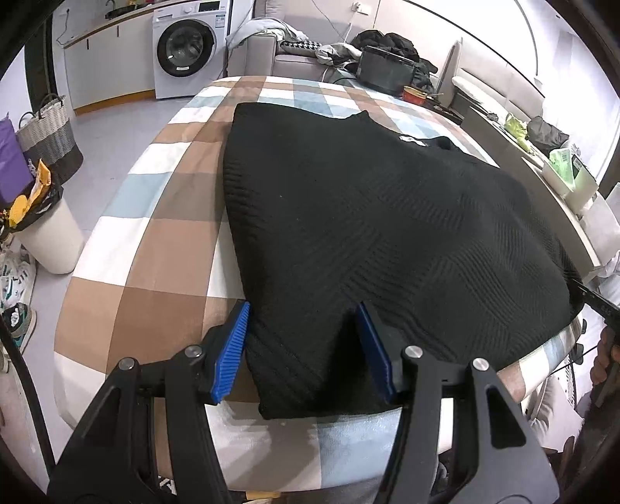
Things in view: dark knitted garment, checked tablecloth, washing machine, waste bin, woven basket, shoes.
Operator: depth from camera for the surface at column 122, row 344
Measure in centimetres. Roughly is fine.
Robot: 11
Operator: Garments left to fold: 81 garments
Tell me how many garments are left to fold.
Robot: 81 garments
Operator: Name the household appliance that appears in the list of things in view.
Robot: Washer
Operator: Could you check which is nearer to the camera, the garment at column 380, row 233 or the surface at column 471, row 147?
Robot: garment at column 380, row 233
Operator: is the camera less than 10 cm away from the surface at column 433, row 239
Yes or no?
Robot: No.
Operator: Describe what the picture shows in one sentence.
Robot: A black knitted garment lies on a checked tablecloth in a room with a washing machine in the background, while black gripper fingers with blue pads reach in from the bottom.
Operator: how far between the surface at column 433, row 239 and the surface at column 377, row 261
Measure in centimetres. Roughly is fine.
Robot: 6
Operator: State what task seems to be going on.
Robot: Folding a black garment
